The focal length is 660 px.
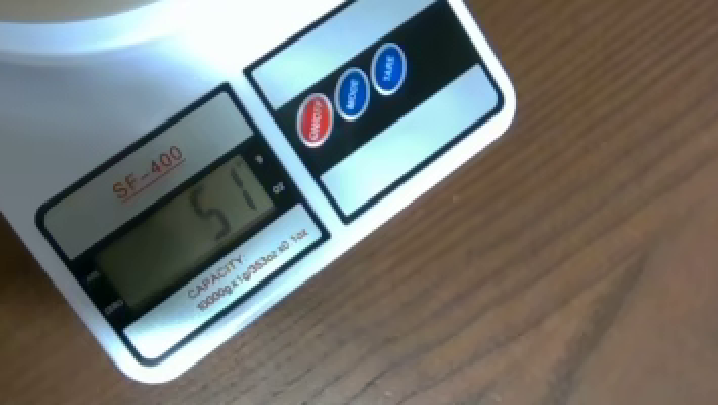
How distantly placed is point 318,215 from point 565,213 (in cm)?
9.2

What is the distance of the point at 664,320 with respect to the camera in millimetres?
247

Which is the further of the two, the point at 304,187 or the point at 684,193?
the point at 684,193

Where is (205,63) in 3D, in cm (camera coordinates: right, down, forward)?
(-4.6, -4.1, 19.1)

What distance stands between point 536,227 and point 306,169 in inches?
3.43

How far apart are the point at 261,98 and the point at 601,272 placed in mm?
134

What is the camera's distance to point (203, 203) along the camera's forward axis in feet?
0.62

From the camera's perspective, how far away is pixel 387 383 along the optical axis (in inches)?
8.43

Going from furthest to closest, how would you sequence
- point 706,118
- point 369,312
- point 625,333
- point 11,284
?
1. point 706,118
2. point 625,333
3. point 369,312
4. point 11,284

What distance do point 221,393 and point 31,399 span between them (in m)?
0.06

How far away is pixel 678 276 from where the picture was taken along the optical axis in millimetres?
252

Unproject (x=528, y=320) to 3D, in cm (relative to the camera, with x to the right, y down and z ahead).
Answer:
(5.7, 4.1, 23.2)

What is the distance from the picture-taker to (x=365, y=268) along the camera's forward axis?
218 millimetres

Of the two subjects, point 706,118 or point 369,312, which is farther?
point 706,118

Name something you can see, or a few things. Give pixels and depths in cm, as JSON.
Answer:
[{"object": "display", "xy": [201, 233], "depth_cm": 18.8}, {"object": "table", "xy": [623, 290], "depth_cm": 24.4}, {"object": "buttons", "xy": [350, 92], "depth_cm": 20.8}]

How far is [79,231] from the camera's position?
0.17 metres

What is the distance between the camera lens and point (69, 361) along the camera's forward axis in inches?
7.32

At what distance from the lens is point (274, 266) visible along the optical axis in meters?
0.20
